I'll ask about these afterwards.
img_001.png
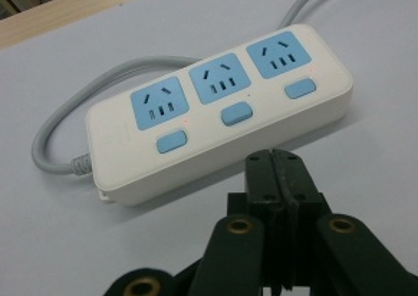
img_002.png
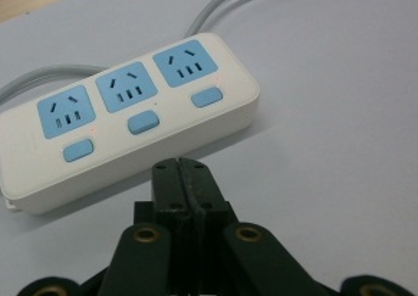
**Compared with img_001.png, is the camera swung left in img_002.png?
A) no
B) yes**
A

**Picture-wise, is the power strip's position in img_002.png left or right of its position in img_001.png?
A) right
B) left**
B

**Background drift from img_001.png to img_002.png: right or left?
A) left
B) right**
A

